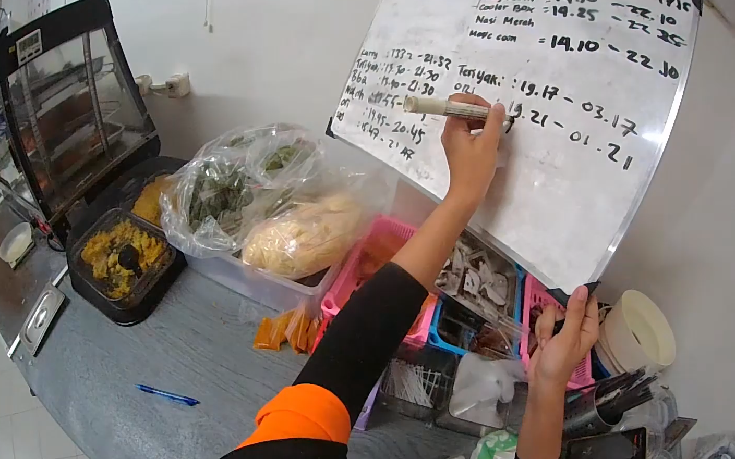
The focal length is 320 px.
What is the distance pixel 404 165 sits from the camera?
1.521 ft

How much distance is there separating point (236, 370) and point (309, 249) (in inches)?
10.40

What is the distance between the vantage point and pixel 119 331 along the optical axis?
0.50 meters

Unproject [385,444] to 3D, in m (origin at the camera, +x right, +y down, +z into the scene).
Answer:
(0.025, 0.350, 0.440)

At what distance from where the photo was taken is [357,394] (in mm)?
276

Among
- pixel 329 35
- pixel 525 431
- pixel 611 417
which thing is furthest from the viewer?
pixel 329 35

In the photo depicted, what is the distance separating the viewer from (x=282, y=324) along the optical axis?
537mm

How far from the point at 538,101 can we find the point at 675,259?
860 millimetres

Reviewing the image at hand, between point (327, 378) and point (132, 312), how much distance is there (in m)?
0.53

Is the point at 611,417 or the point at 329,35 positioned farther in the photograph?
the point at 329,35

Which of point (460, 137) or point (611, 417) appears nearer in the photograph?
point (460, 137)

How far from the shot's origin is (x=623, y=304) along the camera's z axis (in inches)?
21.03

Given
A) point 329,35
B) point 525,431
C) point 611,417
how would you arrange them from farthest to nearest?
point 329,35 → point 611,417 → point 525,431

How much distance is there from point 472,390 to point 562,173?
0.39 m

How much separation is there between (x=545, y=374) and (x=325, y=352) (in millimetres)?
208

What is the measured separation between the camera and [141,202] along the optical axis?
69.0 cm

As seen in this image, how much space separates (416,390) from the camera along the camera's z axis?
0.51 m

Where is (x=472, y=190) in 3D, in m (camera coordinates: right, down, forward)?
(0.099, -0.039, 0.292)

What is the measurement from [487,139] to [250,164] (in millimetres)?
387

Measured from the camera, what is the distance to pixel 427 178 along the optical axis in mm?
423

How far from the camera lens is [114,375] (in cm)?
42.9

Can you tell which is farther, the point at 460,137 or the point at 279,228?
the point at 279,228

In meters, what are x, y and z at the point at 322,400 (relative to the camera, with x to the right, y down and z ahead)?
(-0.037, 0.133, 0.225)
